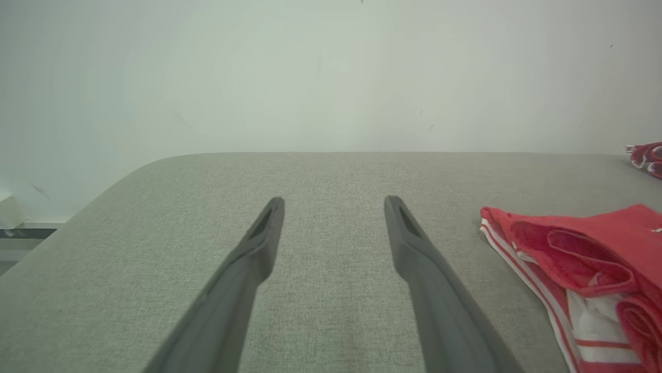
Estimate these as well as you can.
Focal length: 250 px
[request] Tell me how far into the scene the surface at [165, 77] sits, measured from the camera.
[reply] 0.53 meters
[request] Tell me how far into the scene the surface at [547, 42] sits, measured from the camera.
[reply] 0.51 meters
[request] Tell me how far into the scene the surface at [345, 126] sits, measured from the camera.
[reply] 0.60 meters
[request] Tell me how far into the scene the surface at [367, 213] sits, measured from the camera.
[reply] 0.28 meters
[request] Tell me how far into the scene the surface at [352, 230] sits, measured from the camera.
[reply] 0.26 meters
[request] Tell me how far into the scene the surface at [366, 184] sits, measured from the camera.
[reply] 0.33 meters
